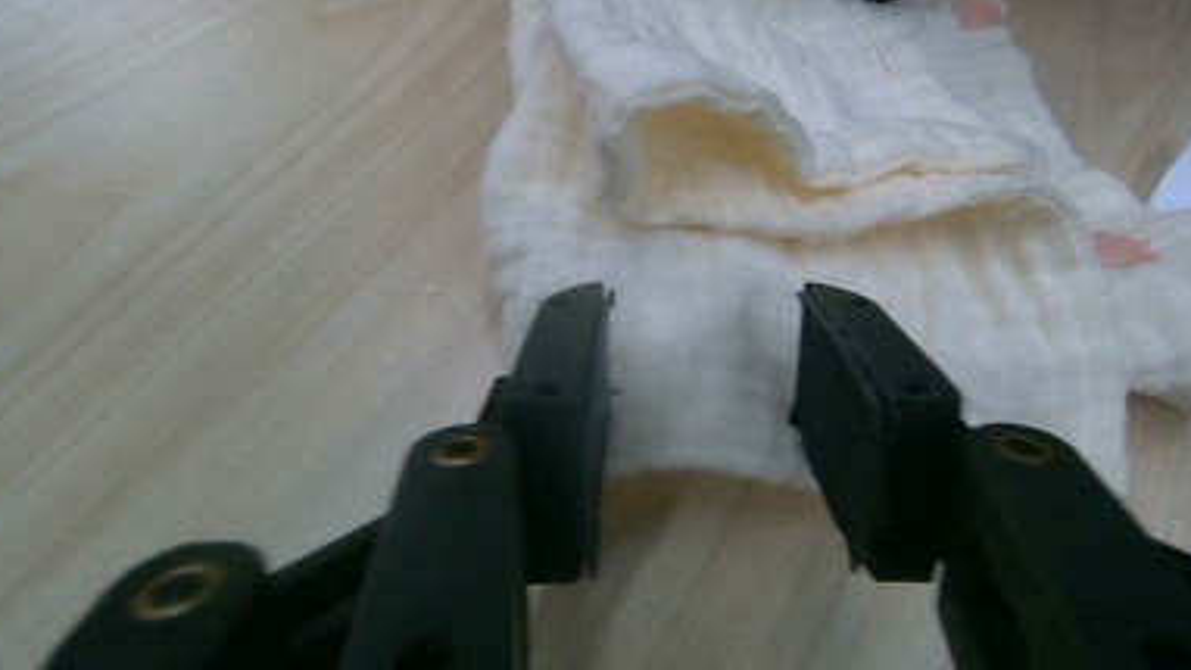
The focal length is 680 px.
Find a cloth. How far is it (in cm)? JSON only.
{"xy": [759, 157], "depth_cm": 13.1}
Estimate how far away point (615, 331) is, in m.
0.11
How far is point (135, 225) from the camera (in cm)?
13.3
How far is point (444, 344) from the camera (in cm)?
13.1
